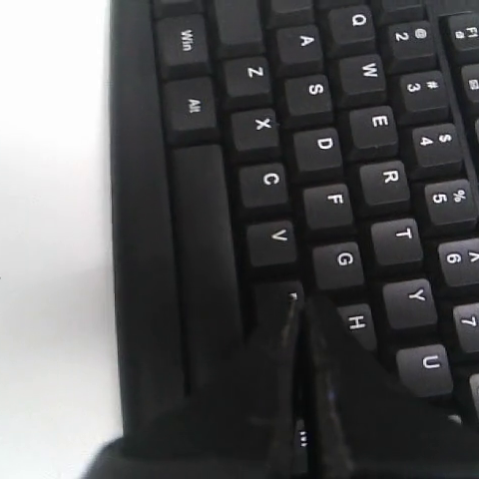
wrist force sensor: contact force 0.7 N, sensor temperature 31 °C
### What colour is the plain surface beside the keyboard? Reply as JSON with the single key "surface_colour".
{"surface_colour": "white"}

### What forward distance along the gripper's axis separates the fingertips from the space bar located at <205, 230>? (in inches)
approximately 1.5 in

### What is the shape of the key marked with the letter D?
Roughly square, with rounded corners

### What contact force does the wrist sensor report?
0.7 N

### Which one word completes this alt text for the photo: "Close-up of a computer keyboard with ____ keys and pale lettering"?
Black

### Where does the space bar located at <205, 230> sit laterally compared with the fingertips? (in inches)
left: 1.1 in

